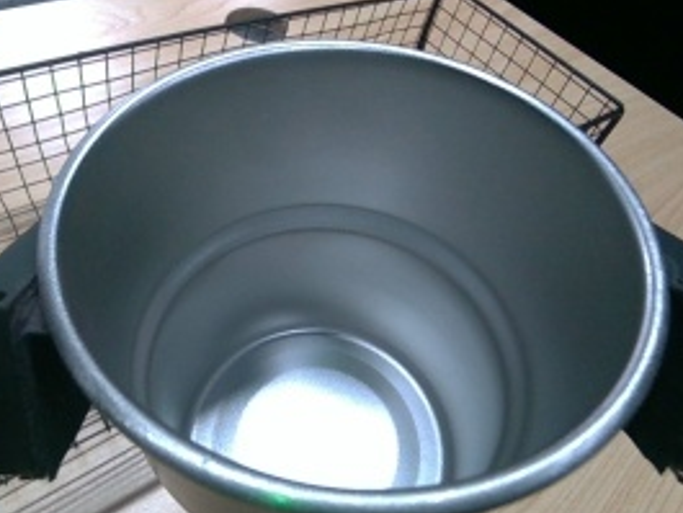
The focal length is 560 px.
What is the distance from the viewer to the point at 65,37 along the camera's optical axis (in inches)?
14.69

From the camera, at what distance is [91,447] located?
0.22 meters

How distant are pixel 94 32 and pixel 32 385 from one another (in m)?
0.39

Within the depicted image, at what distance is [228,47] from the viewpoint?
40.4cm

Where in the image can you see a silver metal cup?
(349, 302)

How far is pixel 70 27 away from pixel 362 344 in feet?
1.21

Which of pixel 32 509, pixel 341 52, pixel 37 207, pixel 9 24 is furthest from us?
pixel 9 24

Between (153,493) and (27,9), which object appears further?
(27,9)

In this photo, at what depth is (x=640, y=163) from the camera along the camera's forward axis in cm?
41.3

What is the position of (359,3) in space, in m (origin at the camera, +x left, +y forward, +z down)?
(-0.010, 0.322, -0.147)

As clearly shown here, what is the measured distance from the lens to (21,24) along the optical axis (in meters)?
0.37

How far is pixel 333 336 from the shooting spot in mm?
130

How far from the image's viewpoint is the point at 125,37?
1.267 feet

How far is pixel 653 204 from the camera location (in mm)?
387

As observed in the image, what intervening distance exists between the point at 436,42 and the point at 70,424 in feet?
1.47

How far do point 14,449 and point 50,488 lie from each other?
164 mm

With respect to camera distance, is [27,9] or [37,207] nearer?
[37,207]

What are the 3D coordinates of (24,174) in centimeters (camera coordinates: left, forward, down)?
(17.4, 29.3, -4.5)
